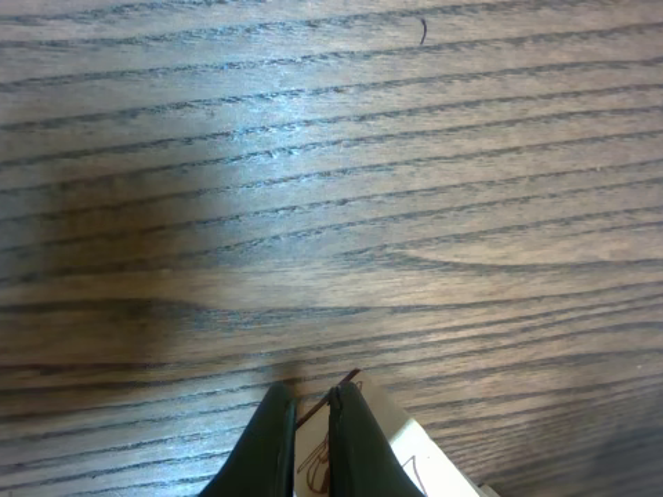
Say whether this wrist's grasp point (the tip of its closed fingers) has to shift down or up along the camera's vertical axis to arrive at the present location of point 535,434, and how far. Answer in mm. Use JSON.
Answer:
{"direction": "down", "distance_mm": 26}

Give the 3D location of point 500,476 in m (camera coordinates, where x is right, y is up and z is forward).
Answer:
(0.053, -0.072, 0.144)

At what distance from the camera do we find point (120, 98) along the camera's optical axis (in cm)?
9.4

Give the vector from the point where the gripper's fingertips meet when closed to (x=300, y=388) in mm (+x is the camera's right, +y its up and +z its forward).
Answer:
(-2, -3, 22)

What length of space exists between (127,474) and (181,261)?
0.053 meters

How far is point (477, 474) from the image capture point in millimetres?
140

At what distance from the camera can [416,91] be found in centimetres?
11.7

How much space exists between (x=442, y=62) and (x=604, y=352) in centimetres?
10.8

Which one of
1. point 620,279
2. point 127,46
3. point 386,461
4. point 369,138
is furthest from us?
point 620,279

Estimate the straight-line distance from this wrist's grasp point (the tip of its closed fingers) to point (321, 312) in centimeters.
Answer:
2.7

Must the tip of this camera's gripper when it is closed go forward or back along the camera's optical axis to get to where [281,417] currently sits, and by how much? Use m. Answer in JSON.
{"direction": "back", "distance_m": 0.018}

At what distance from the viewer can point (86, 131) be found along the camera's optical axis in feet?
0.303

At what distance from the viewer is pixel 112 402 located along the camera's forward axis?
3.98 inches

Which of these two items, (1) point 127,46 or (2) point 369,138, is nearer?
(1) point 127,46

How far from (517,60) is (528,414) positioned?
10.7 cm

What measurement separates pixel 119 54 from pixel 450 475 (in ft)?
0.370

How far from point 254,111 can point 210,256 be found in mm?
35

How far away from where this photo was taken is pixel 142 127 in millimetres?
96

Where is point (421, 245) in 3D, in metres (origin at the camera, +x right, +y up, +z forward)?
(0.024, 0.001, 0.123)

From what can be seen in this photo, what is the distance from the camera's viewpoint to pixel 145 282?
100 mm

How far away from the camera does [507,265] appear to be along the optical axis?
13.4 centimetres

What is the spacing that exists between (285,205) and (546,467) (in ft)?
0.404

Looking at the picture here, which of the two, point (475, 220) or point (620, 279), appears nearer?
point (475, 220)

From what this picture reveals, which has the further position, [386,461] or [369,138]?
[369,138]

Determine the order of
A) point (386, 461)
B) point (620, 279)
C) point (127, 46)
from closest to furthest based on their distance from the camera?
point (386, 461) < point (127, 46) < point (620, 279)

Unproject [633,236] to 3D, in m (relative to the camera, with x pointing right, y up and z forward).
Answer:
(0.098, 0.004, 0.150)

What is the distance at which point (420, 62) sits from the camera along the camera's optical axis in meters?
0.117
